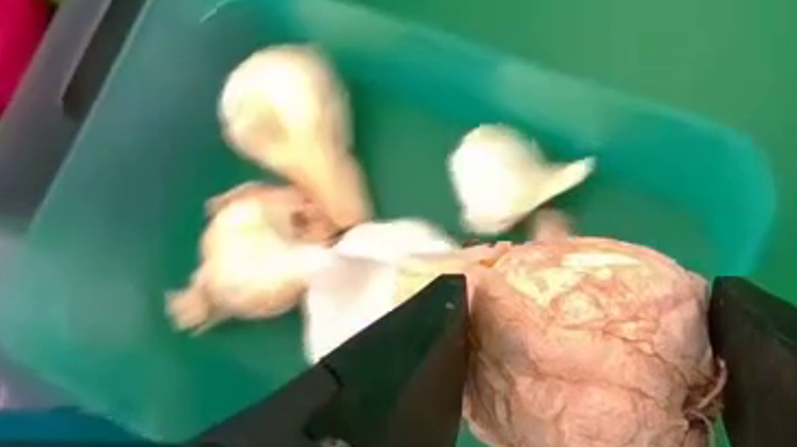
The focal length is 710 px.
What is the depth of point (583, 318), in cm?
9.2
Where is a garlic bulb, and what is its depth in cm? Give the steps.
Pixel: (585, 360)
Endpoints: (465, 390), (710, 342)
Size in pixels = √((710 − 465)² + (390 − 342)²) = 250 px
Actual size ≈ 3.4 cm
Distance from the camera = focal length × actual size ÷ size in pixels = 710 × 3.4 ÷ 250 = 9.7 cm
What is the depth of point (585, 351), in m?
0.09
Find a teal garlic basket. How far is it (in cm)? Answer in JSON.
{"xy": [714, 180], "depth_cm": 21.8}
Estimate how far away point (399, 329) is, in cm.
8.3
